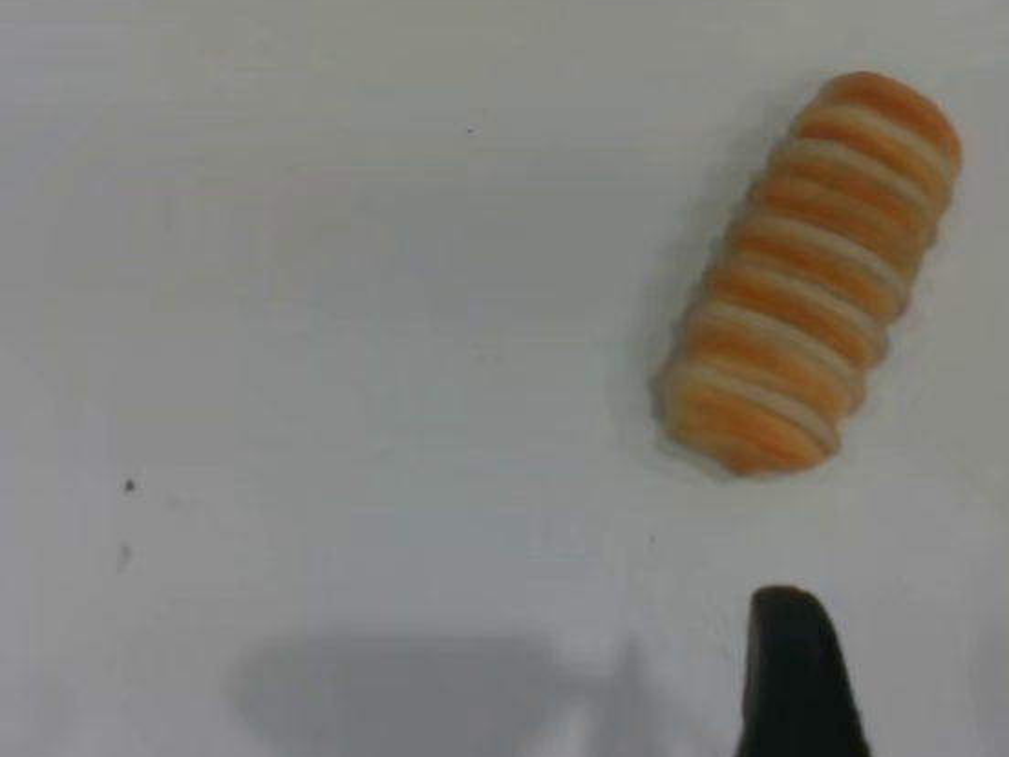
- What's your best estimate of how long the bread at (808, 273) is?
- Estimated 12.0 centimetres.
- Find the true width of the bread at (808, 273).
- Probably around 5.7 centimetres.
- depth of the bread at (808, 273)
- 31.5 centimetres.
